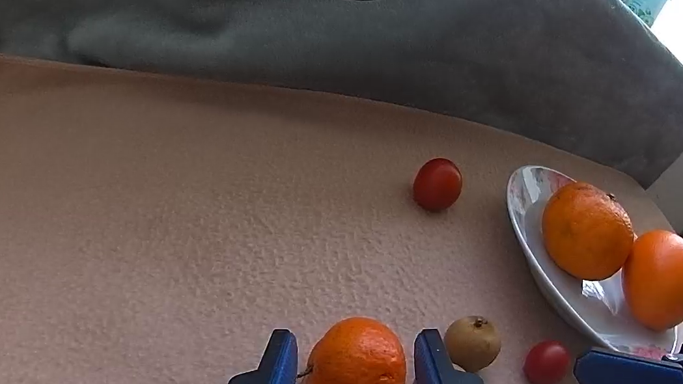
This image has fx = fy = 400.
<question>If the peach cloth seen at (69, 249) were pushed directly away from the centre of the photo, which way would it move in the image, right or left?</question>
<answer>left</answer>
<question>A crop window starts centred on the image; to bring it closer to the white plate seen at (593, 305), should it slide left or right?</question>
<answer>right</answer>
